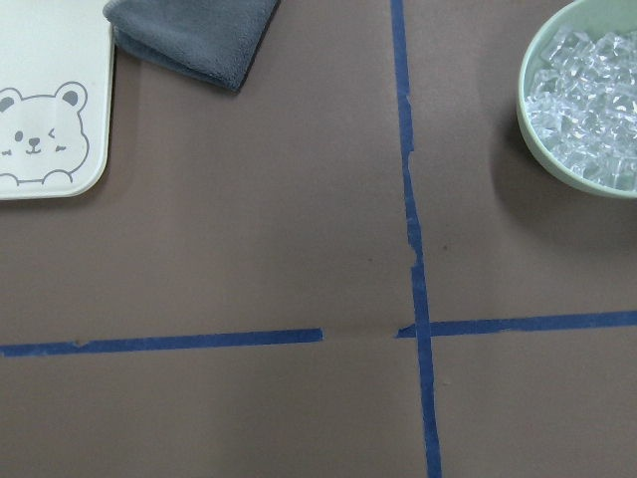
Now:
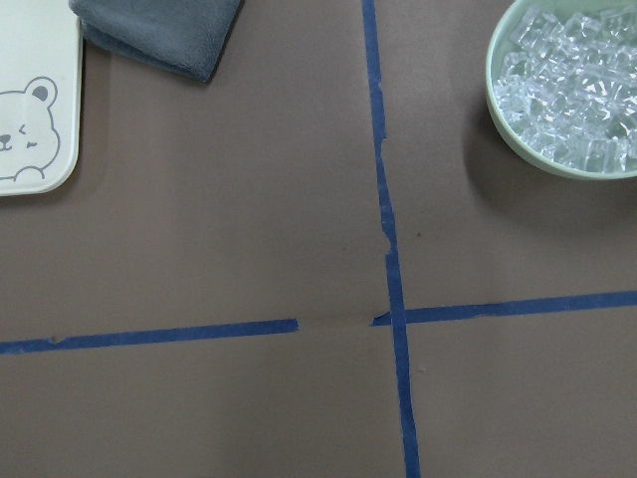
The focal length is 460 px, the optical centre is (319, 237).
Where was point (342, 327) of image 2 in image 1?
[367, 337]
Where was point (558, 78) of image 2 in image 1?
[589, 96]
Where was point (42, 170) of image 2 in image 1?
[70, 174]
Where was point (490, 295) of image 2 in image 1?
[515, 310]
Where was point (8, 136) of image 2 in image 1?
[37, 140]
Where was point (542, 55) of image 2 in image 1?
[573, 73]
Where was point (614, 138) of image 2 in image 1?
out of view
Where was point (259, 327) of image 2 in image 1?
[283, 335]
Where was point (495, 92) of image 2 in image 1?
[526, 108]
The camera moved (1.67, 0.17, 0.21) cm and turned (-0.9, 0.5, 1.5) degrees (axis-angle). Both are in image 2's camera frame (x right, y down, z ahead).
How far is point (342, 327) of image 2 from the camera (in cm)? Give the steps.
Same point in image 1: (367, 337)
Lens distortion: small
Corrected for the turn = (367, 337) rotated by (0.9, -0.5, -1.5) degrees = (365, 328)
Disparity in x = 365 − 342 = 23 px
Pixels from centre = 365 − 319 = 46 px
Depth = (focal length × move right − pixels from centre × move ahead) ÷ disparity = (460 × 1.67 − 46 × 0.21) ÷ 23 = (768.2 − 9.66) ÷ 23 = 758.54 ÷ 23 = 33.0 cm
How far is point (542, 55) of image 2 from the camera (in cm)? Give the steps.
Same point in image 1: (573, 73)
Lens distortion: small
Corrected for the turn = (573, 73) rotated by (0.9, -0.5, -1.5) degrees = (565, 59)
Disparity in x = 565 − 542 = 23 px
Pixels from centre = 565 − 319 = 246 px
Depth = (focal length × move right − pixels from centre × move ahead) ÷ disparity = (460 × 1.67 − 246 × 0.21) ÷ 23 = (768.2 − 51.66) ÷ 23 = 716.54 ÷ 23 = 31.2 cm
